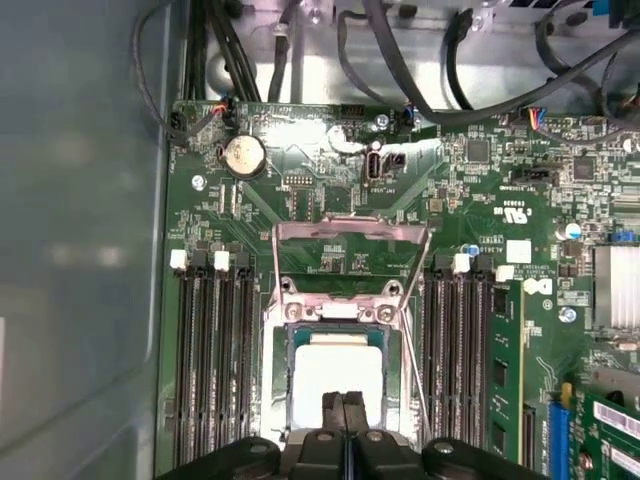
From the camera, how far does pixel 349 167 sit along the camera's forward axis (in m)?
0.209

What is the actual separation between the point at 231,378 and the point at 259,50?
18.3 centimetres

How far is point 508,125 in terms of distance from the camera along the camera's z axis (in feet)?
0.697

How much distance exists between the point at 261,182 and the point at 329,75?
0.076m

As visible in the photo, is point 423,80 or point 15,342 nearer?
point 15,342

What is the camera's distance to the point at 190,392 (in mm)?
199

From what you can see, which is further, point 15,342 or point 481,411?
point 481,411

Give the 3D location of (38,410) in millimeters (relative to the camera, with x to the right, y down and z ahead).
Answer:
(-82, 48, 115)

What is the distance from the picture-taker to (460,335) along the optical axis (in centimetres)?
20.2

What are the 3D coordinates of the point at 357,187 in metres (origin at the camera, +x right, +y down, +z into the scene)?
(0.020, -0.030, 0.208)

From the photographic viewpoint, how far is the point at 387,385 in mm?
202

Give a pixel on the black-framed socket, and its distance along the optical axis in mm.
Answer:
(277,401), 200 mm

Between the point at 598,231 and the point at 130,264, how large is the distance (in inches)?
9.32

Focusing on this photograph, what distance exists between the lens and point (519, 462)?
0.171 m

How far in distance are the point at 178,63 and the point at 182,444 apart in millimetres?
201

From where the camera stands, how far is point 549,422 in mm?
205

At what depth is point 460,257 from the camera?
18.9cm

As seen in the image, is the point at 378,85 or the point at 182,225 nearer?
the point at 182,225

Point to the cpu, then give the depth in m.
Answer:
(335, 380), 0.194 m
